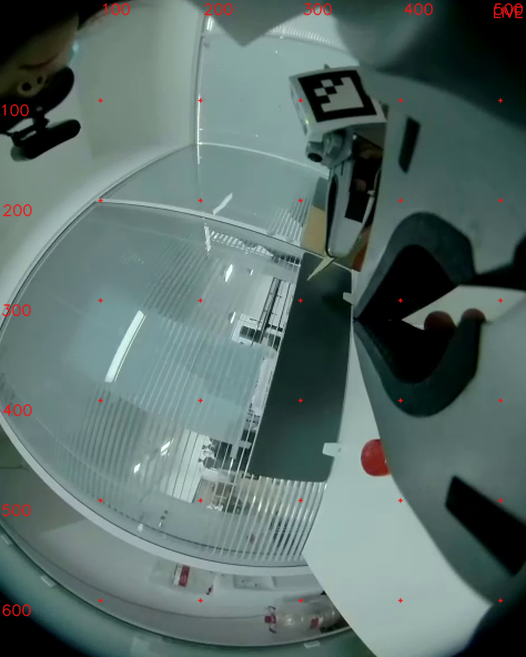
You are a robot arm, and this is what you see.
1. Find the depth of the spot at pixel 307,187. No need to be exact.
1040 millimetres
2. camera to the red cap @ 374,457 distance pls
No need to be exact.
102 millimetres
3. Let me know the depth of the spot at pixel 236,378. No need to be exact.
520 millimetres
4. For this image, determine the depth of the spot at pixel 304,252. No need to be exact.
730 millimetres
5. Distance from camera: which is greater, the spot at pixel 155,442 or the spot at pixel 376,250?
the spot at pixel 155,442
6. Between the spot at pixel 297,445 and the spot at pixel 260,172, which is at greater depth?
the spot at pixel 260,172
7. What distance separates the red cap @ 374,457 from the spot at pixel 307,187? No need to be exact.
1555 millimetres
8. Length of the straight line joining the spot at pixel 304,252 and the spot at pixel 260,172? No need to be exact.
929 millimetres
